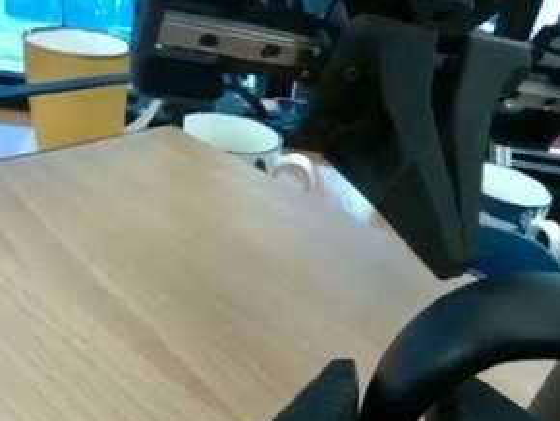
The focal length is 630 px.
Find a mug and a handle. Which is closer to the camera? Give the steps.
Mug: pixel (236, 134), depth ≈ 49.2 cm
Handle: pixel (528, 315), depth ≈ 8.9 cm
Comparison: 8.9 < 49.2
Closer to the camera: handle
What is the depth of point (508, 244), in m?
0.445
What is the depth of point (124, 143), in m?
0.340
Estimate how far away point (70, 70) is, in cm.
54.9
